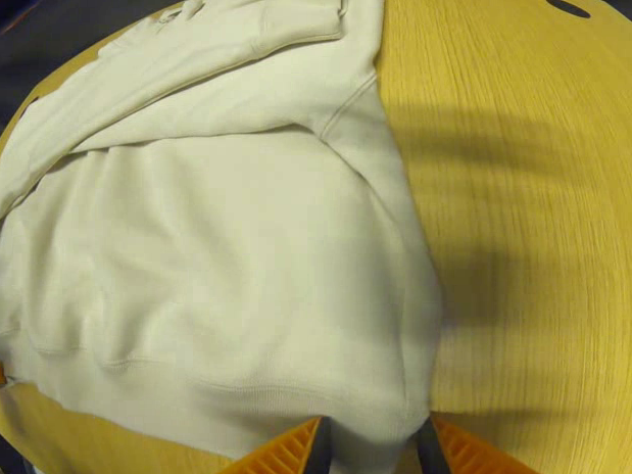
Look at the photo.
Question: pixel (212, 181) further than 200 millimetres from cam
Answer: Nope.

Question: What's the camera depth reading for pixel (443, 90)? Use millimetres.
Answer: 167 millimetres.

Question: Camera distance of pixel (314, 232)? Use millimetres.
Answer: 146 millimetres.

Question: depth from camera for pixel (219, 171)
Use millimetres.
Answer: 172 millimetres.

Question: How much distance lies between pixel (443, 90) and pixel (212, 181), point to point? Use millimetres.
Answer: 143 millimetres.

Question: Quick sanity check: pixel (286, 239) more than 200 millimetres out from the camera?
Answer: Nope.

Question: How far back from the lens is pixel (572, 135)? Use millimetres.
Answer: 142 millimetres.

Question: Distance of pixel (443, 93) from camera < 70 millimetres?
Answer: Nope.

